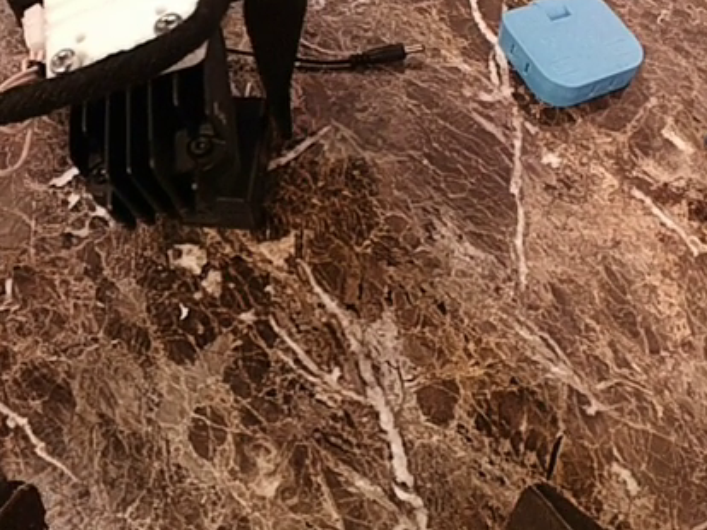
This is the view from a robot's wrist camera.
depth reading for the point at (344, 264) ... 23 centimetres
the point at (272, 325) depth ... 22 centimetres
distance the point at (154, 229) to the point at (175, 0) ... 13 centimetres
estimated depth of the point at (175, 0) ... 12 centimetres
